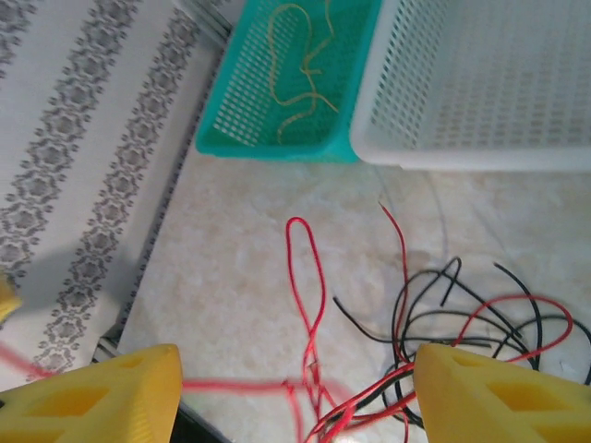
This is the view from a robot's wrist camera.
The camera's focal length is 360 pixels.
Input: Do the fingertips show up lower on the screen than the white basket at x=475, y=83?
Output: yes
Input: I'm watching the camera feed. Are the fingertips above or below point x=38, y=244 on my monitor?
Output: below
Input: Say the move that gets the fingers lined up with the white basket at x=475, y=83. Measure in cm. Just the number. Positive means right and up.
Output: +20.4, +4.0
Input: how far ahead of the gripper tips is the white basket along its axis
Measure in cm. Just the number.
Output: 36.8
